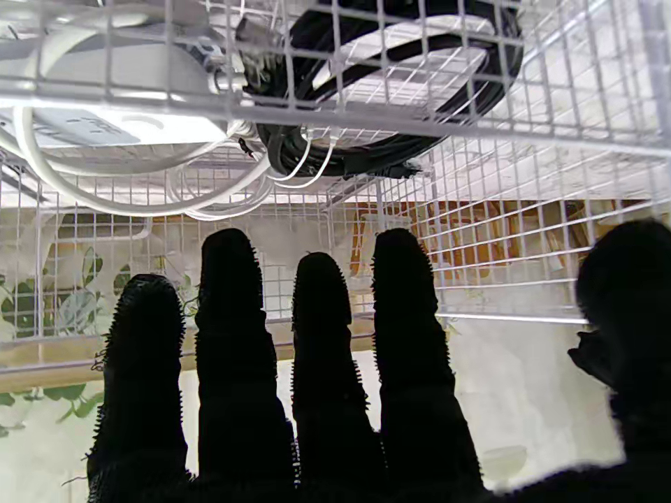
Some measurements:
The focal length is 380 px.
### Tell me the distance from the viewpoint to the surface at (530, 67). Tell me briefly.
The depth of the surface at (530, 67) is 25.0 cm.

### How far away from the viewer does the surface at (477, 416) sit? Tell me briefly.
The surface at (477, 416) sits 82.9 cm from the camera.

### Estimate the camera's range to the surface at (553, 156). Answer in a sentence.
In this image, the depth of the surface at (553, 156) is roughly 44.4 cm.

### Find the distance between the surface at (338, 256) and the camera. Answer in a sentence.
The range from the camera to the surface at (338, 256) is 83.9 cm.

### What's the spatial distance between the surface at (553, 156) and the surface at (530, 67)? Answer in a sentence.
The straight-line distance between the surface at (553, 156) and the surface at (530, 67) is 23.2 cm.

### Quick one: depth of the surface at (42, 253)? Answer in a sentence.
The distance from the camera to the surface at (42, 253) is 70.6 cm.

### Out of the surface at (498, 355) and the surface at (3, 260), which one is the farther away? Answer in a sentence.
Of the surface at (498, 355) and the surface at (3, 260), the one sitting further away is the surface at (498, 355).

